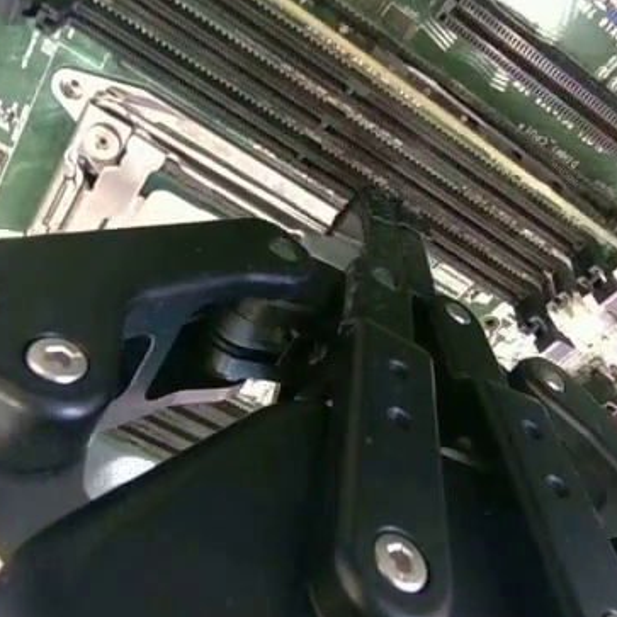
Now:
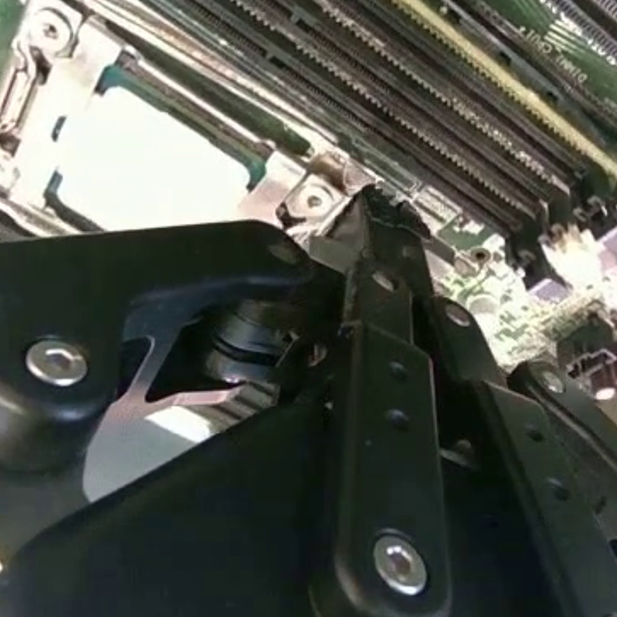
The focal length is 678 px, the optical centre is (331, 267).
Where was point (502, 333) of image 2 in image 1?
hidden
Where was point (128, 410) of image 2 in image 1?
on the gripper
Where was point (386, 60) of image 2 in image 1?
[403, 156]
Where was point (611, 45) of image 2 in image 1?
[598, 135]
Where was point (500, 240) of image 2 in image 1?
[509, 308]
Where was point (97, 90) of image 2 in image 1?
[141, 193]
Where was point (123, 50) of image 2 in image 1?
[167, 157]
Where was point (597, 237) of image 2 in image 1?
[599, 301]
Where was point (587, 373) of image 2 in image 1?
hidden
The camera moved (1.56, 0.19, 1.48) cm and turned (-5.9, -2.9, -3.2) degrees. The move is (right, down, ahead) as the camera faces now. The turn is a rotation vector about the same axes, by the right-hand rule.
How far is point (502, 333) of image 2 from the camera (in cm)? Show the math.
In image 1: hidden, so can't triangulate
Depth ~ 19.4 cm
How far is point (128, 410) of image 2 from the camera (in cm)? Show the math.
In image 1: it moves with the camera, so can't triangulate
Depth ~ 9.2 cm
